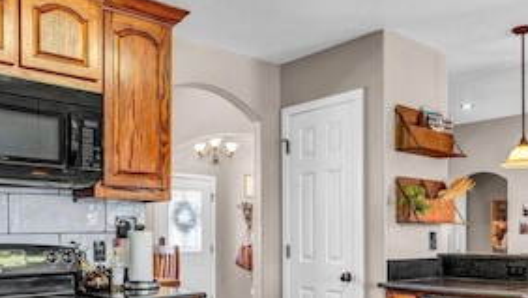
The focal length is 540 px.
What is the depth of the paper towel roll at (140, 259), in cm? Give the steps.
Endpoints: (140, 229), (141, 283)
True size ≈ 27.3 cm
Size in the image = sqrt((141 - 140)^2 + (283 - 229)^2) = 54 px
Distance from the camera = focal length * true size / size in the image = 540 * 27.3 / 54 = 273.0 cm
